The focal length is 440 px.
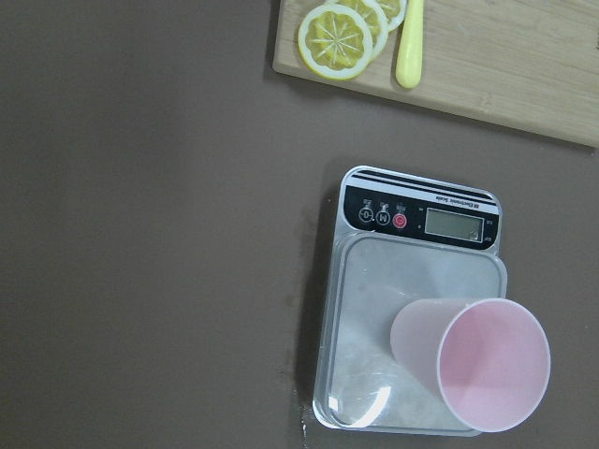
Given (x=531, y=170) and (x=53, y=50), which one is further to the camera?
(x=531, y=170)

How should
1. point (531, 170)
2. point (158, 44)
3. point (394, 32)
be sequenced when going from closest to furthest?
point (158, 44), point (394, 32), point (531, 170)

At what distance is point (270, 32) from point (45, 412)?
330 millimetres

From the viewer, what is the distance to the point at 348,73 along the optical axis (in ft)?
1.11

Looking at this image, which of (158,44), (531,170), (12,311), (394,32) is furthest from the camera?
(531,170)

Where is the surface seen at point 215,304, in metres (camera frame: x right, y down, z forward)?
(-0.065, 0.059, 0.334)

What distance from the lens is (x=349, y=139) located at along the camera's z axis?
1.198ft

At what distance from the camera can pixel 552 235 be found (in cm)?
41.3

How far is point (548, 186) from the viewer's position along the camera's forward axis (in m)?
0.41

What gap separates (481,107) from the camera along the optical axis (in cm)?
37.9

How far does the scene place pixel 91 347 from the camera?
1.024ft

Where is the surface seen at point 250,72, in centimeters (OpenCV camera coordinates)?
(-3.9, -12.3, 34.6)

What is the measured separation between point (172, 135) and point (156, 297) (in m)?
0.12

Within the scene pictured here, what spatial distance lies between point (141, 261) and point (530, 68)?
37.3 cm

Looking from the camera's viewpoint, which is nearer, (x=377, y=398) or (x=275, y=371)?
(x=377, y=398)

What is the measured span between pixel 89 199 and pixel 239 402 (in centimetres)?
18.9

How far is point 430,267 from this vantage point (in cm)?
33.7

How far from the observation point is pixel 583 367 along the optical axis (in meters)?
0.42

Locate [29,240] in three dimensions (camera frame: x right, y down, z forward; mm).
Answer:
(-189, 10, 304)

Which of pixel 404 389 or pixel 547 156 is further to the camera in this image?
pixel 547 156

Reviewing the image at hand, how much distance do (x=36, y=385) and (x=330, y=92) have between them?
0.31 metres

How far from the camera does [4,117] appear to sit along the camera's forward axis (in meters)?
0.30

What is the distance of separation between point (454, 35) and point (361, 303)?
0.798 feet
